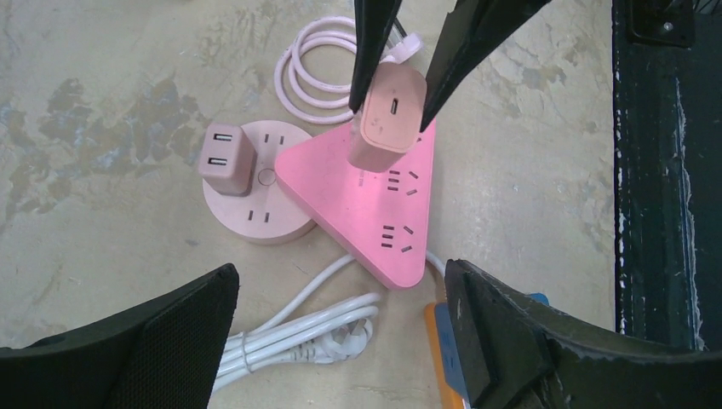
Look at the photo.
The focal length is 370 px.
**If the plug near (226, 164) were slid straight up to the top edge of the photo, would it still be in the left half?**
yes

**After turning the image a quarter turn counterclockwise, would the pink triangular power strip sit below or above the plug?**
above

